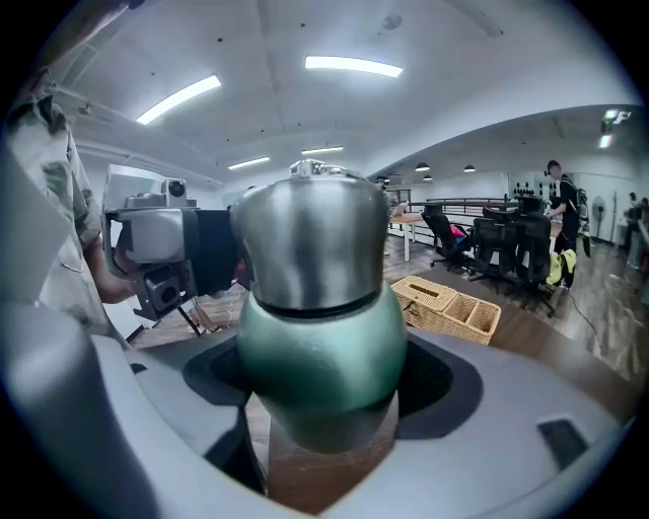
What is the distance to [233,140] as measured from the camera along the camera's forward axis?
3.78 meters

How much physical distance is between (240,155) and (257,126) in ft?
4.89

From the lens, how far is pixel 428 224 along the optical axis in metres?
1.98

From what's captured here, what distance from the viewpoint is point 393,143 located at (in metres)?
3.69

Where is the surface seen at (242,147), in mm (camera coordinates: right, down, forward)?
(-2835, -3771, 4237)

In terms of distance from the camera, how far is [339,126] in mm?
4201

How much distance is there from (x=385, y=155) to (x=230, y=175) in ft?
19.32

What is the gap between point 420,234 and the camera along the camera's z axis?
3.73 meters

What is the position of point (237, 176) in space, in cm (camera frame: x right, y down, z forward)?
(-336.2, -307.8, 503.3)

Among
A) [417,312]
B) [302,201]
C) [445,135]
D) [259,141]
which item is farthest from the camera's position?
[259,141]

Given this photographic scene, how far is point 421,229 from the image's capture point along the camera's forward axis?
3.73 m

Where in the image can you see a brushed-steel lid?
(309, 238)

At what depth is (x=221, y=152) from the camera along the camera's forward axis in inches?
161.92

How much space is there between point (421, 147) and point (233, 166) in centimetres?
538.8

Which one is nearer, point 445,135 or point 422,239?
point 445,135

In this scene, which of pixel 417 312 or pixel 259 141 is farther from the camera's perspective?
pixel 259 141

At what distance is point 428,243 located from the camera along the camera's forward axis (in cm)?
334.9

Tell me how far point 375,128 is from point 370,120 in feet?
1.21
